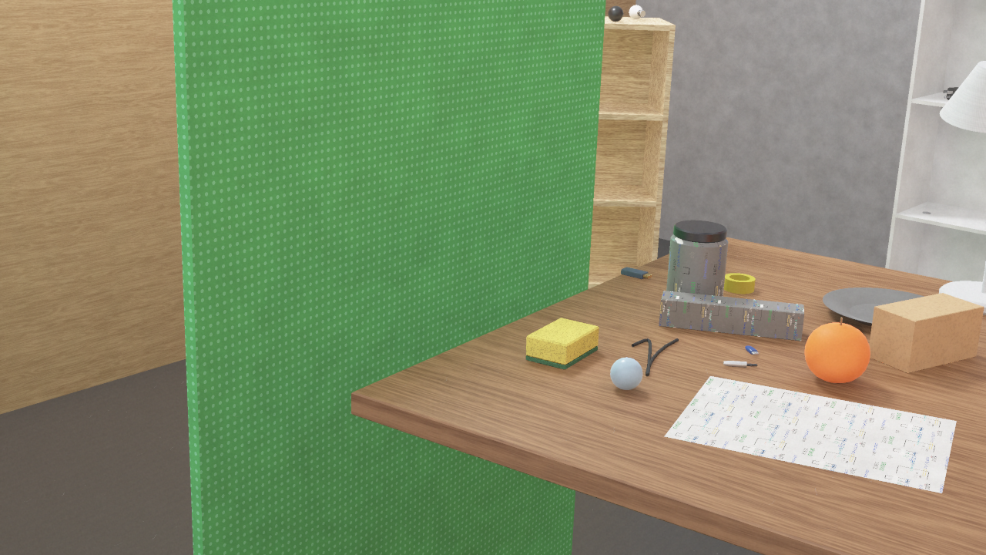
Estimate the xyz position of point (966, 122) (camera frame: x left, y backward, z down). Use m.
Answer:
(-0.751, -1.957, -0.245)

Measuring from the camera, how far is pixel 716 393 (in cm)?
151.6

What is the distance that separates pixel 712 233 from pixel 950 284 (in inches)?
17.88

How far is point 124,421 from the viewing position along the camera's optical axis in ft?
11.469

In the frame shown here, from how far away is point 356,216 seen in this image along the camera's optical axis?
5.994 feet

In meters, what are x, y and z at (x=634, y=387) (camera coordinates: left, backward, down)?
(-0.173, -1.506, 0.134)

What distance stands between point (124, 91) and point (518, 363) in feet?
7.798

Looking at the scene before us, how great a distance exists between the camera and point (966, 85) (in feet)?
6.453

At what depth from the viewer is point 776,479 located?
4.240 feet

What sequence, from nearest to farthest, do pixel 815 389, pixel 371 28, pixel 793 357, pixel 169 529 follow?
pixel 815 389 → pixel 793 357 → pixel 371 28 → pixel 169 529

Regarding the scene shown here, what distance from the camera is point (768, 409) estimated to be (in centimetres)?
147.3

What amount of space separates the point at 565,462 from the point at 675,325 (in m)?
0.484

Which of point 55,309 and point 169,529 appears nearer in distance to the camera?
point 169,529

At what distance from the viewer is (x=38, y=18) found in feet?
10.954

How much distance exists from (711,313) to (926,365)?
11.49 inches

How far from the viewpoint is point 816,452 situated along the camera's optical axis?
136.0 centimetres

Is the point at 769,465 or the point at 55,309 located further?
the point at 55,309
